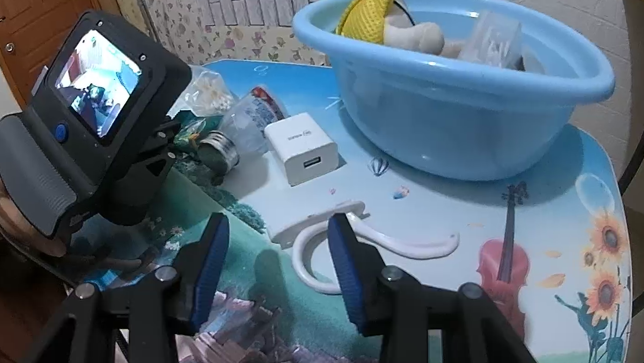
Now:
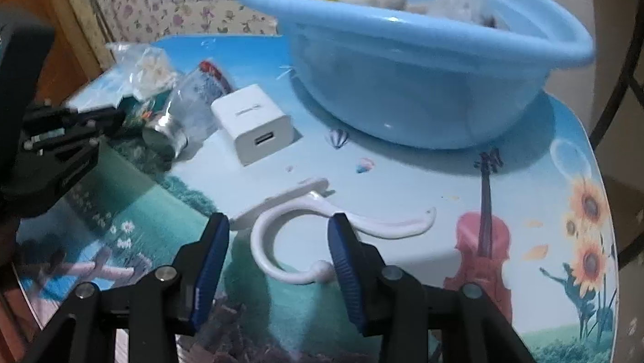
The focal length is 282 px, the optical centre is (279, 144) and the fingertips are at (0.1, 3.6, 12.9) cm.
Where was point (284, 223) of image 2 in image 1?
[323, 239]
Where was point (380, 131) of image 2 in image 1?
[417, 162]
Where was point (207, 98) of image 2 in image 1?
[258, 121]
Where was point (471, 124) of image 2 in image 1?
[499, 157]
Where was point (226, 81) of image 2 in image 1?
[278, 107]
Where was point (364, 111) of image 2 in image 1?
[404, 142]
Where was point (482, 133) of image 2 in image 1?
[509, 166]
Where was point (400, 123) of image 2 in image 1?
[435, 155]
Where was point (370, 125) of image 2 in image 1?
[408, 156]
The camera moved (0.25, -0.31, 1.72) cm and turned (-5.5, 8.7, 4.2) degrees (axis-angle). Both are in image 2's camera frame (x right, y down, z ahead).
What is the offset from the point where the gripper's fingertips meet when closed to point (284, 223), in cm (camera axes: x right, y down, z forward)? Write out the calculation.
In image 1: (323, 239)
Lens distortion: too large to triangulate
Depth ≈ 14.1 cm
Right of the camera = (x − centre x) × depth / focal length = (284 − 279) × 14.1 / 282 = 0.2 cm
Down from the camera = (y − centre y) × depth / focal length = (223 − 144) × 14.1 / 282 = 3.9 cm
Offset = (right, down, depth) − fingertips = (0.2, 3.9, 14.1) − (0.1, 3.6, 12.9) = (0.1, 0.3, 1.2) cm
If I closed now, would that point be between the fingertips? maybe
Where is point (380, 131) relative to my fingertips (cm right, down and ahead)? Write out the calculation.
In image 1: (417, 162)
Lens distortion: too large to triangulate
Depth ≈ 15.2 cm
Right of the camera ≈ 5.7 cm
Down from the camera ≈ -0.7 cm
Offset = (right, down, depth) − fingertips = (5.7, -0.7, 15.2) − (0.1, 3.6, 12.9) = (5.6, -4.3, 2.3) cm
If I closed now, would that point be between the fingertips? no
